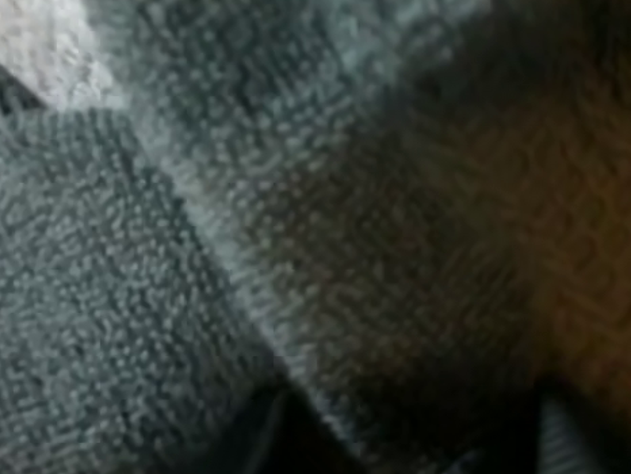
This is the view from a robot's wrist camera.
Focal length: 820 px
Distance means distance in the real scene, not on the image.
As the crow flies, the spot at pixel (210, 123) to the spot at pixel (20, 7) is 4.3 cm.
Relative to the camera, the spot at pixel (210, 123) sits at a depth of 11.2 cm.
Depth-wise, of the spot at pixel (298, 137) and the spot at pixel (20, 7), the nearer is the spot at pixel (298, 137).
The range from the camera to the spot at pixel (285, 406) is 11.4 cm.
